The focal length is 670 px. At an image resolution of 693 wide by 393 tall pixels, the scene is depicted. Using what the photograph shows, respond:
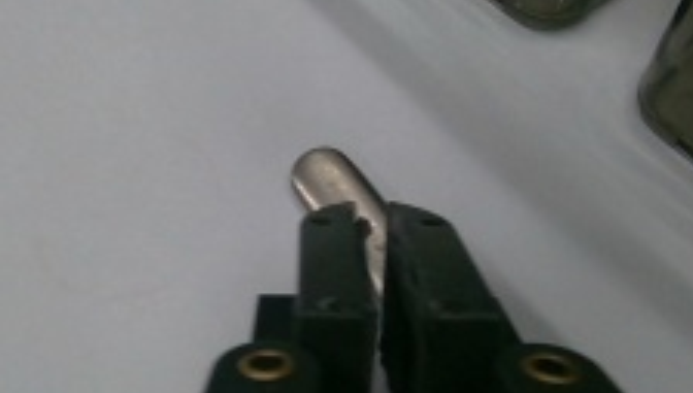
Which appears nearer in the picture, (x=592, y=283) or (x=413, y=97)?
(x=592, y=283)

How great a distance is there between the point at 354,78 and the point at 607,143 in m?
0.053

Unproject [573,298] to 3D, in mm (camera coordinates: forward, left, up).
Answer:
(120, -40, -18)

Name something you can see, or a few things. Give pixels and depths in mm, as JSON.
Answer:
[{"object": "metal utensil", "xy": [332, 174], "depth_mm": 133}]

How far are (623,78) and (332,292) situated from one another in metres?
0.094

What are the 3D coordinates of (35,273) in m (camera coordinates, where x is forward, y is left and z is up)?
(0.127, 0.061, -0.015)

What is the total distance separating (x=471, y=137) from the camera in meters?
0.137

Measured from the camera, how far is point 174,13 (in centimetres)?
15.9

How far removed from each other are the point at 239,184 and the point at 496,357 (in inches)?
2.98

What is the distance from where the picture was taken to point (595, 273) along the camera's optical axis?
122 mm

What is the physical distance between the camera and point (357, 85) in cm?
14.5

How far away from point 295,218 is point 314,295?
54mm

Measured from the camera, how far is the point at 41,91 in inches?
5.89

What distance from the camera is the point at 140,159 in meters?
0.139

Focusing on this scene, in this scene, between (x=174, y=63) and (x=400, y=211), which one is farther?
(x=174, y=63)

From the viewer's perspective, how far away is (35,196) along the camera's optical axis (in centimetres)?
13.6

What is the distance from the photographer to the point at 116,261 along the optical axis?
128mm

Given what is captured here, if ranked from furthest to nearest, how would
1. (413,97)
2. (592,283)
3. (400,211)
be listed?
(413,97) → (592,283) → (400,211)
